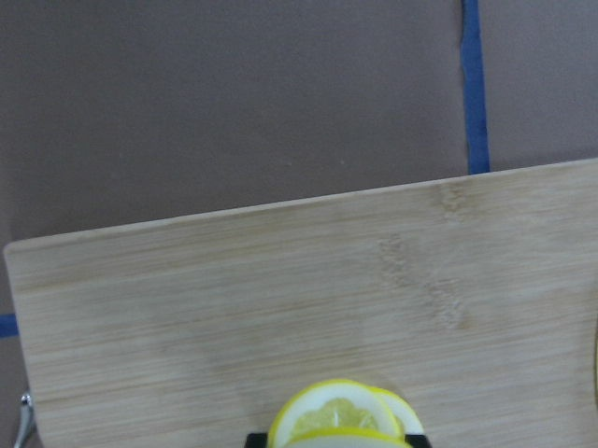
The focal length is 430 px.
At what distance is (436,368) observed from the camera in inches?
7.83

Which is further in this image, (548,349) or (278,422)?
(548,349)

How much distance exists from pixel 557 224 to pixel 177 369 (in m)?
0.183

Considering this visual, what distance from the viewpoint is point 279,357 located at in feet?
0.630

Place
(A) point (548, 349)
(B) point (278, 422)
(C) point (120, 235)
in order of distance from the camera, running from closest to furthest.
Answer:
(B) point (278, 422) < (C) point (120, 235) < (A) point (548, 349)

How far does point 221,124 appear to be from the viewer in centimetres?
19.4

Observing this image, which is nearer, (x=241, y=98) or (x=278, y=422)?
(x=278, y=422)

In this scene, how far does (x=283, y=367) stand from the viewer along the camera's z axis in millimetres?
193

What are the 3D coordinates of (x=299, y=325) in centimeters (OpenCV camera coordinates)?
(0.0, 4.6, 19.1)

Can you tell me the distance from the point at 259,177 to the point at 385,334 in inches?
3.60

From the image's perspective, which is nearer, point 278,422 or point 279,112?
point 278,422

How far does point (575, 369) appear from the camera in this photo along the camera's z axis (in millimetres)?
204

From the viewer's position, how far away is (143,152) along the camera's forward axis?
19.2 cm

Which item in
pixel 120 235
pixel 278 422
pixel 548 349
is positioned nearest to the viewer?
pixel 278 422

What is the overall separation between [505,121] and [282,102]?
0.344 ft

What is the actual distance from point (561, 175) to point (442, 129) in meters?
0.057

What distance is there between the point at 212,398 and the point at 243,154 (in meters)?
0.109

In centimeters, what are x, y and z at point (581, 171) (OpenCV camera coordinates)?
(12.9, -2.4, 19.7)

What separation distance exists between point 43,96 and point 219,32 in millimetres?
81

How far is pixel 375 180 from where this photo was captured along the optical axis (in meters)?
0.201

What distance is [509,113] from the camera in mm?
203

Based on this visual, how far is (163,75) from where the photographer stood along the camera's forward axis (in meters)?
0.191

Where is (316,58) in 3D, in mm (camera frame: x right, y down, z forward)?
(7, -74, 195)
